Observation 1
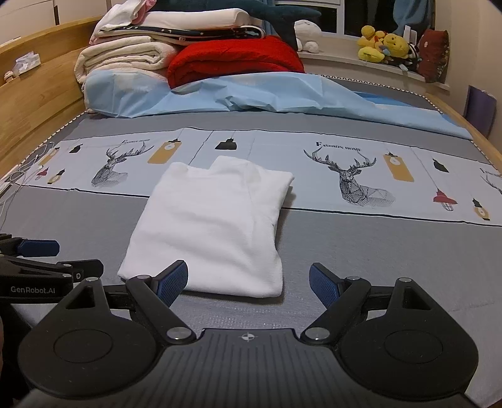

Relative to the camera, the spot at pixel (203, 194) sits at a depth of 38 centimetres.
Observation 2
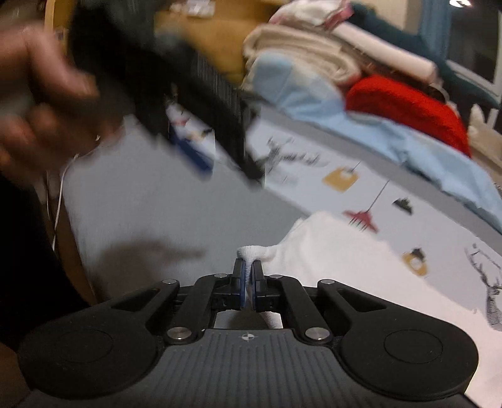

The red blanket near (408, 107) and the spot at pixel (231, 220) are 74 centimetres apart.
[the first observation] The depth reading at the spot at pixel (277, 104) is 75 centimetres.
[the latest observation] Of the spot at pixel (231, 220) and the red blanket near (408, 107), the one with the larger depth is the red blanket near (408, 107).
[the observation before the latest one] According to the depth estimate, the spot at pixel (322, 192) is 44 centimetres from the camera.
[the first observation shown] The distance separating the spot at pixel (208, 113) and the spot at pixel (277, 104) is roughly 25 centimetres.
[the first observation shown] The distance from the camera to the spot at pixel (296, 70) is 77 centimetres.
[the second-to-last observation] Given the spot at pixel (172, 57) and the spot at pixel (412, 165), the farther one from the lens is the spot at pixel (172, 57).
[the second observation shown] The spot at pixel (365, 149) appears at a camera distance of 72 centimetres.
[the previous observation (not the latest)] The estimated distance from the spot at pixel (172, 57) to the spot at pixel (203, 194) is 84 centimetres.
